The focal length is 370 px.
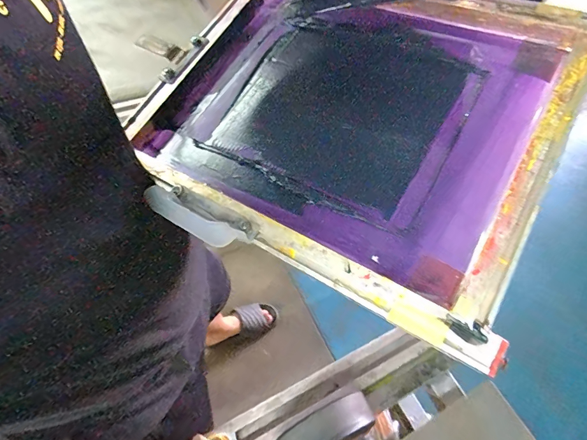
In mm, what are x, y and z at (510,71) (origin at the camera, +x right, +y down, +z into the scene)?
(245, -167, 386)

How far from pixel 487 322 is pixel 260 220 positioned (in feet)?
0.734

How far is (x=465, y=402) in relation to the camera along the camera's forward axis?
533mm

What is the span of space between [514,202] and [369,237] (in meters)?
0.135

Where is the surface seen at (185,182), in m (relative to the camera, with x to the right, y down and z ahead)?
(-0.120, -0.042, 0.426)

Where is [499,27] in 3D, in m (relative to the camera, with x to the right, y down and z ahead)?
(0.242, -0.226, 0.403)

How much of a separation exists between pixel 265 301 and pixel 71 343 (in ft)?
3.994

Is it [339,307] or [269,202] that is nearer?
[269,202]

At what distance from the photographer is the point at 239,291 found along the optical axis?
1503 millimetres

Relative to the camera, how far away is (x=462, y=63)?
40.6 centimetres

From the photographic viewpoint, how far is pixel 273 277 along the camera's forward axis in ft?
5.073

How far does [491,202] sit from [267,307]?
121.2 cm

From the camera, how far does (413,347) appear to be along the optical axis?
51.4 centimetres

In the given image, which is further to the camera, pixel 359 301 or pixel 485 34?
pixel 485 34

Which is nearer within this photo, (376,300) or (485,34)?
(376,300)

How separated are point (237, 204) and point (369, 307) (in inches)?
6.76

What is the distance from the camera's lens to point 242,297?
1495 millimetres

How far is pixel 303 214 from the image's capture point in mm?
391

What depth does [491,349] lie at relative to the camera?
0.898 ft

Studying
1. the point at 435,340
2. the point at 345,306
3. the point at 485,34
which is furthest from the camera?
the point at 345,306

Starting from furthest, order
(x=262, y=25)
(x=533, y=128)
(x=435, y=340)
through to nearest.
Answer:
(x=262, y=25) > (x=533, y=128) > (x=435, y=340)

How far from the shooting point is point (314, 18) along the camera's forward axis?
1.588ft

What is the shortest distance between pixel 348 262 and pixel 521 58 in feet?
1.046
